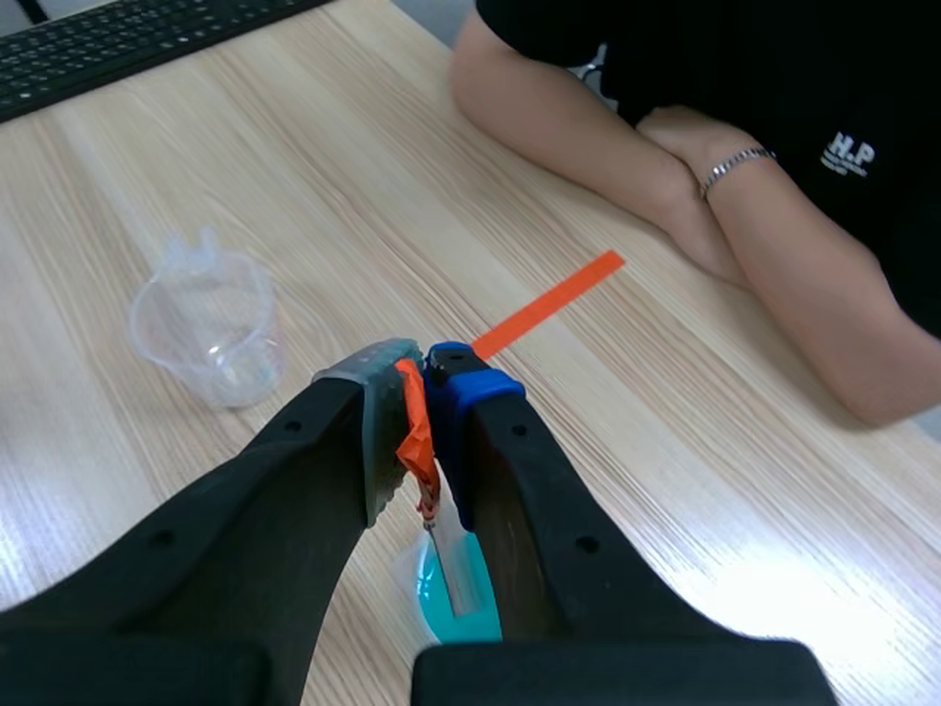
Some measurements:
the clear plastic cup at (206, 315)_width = 0.109 m
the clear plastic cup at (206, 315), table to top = 0.086 m
